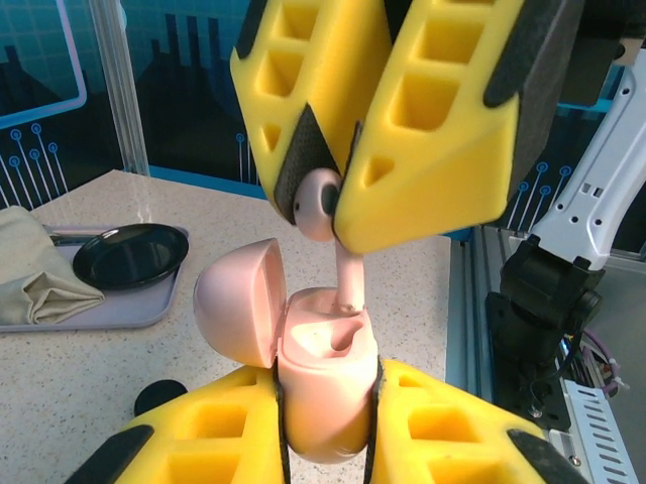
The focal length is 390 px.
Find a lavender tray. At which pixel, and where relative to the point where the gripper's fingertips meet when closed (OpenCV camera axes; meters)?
(111, 308), offset (-0.261, 0.048, 0.387)

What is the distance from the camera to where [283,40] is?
0.086 metres

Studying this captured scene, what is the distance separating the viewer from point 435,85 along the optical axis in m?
0.070

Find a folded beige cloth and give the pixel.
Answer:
(35, 272)

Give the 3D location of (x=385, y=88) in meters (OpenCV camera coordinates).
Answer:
(0.012, -0.029, 0.074)

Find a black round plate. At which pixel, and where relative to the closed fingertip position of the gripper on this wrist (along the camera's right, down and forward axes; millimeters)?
(131, 252), offset (-276, -18, 468)

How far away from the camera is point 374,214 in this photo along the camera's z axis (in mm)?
75

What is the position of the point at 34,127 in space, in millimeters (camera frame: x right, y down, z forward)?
(-482, -191, 650)

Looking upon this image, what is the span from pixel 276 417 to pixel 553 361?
1.558 feet

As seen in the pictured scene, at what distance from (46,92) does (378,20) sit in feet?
2.525

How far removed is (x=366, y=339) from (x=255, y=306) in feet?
0.078

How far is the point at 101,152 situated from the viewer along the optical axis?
0.793 meters

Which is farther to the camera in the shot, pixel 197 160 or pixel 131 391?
pixel 197 160

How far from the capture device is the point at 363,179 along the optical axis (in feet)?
0.244

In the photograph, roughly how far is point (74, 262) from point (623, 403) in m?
0.687

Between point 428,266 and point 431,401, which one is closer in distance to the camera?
point 431,401

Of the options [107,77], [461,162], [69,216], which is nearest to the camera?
[461,162]

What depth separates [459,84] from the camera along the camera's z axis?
6.7 centimetres

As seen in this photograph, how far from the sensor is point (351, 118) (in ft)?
0.313

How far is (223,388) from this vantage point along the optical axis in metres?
0.074
